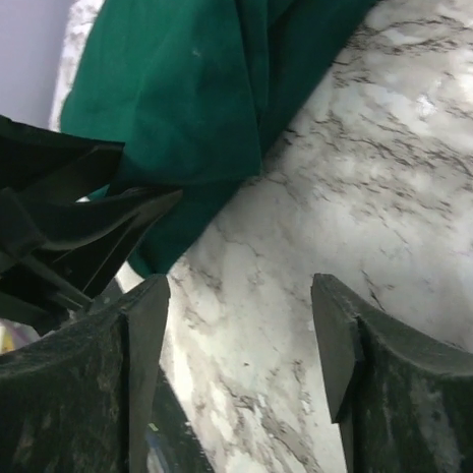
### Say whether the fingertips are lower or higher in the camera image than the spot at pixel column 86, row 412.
Higher.

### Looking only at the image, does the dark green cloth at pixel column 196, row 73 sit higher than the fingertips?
Yes.

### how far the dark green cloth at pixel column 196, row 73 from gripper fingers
9.2 cm.

